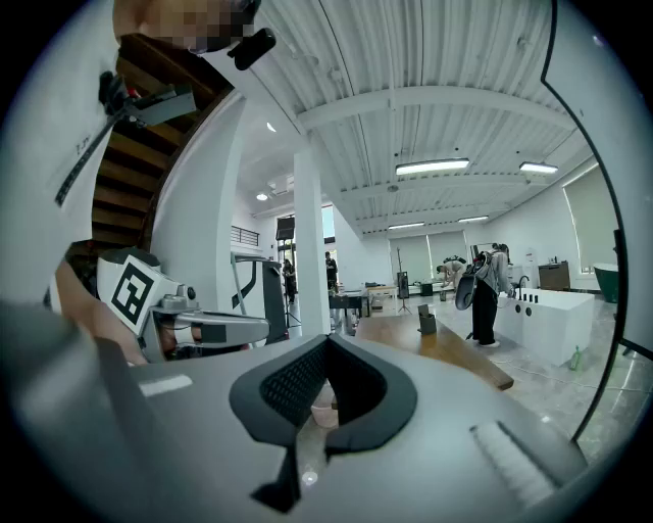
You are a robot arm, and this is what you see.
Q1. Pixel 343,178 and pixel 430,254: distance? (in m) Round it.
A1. ~4.11 m.

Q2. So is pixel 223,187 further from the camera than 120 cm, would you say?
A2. No.

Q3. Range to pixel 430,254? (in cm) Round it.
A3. ~478 cm.

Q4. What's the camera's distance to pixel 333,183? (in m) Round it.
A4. ~2.44 m.

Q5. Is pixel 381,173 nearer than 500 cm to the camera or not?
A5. Yes.

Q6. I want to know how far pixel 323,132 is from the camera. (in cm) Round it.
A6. ~163 cm.

